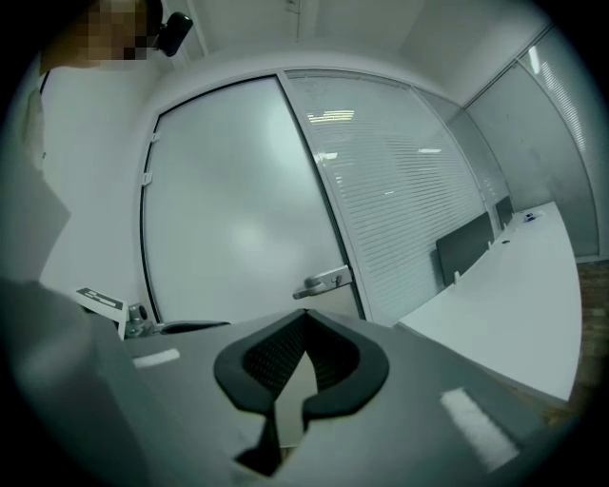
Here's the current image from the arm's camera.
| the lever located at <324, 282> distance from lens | 0.501 metres |
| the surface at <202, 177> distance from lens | 0.526 metres |
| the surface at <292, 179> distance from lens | 0.554 metres |
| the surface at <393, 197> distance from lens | 0.575 metres |
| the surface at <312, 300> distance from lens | 0.505 metres |
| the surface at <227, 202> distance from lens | 0.523 metres |
